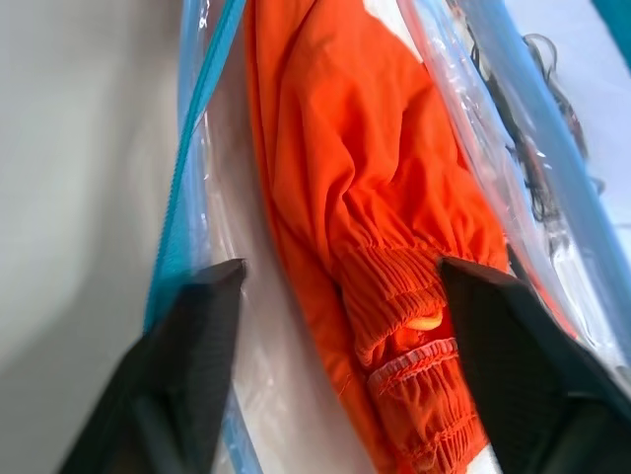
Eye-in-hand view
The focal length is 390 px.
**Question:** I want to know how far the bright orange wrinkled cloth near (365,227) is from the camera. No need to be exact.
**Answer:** 116 mm

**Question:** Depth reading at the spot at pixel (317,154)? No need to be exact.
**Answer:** 115 mm

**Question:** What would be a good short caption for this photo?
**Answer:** Gripper over gathered orange fabric and clear plastic

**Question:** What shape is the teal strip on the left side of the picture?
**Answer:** Long, narrow and flat

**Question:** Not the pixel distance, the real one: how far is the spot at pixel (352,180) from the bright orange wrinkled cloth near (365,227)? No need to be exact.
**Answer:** 16 mm

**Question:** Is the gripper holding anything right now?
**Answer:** It doesn't appear to be gripping anything; its dark jaws are open, with orange fabric in view between them.

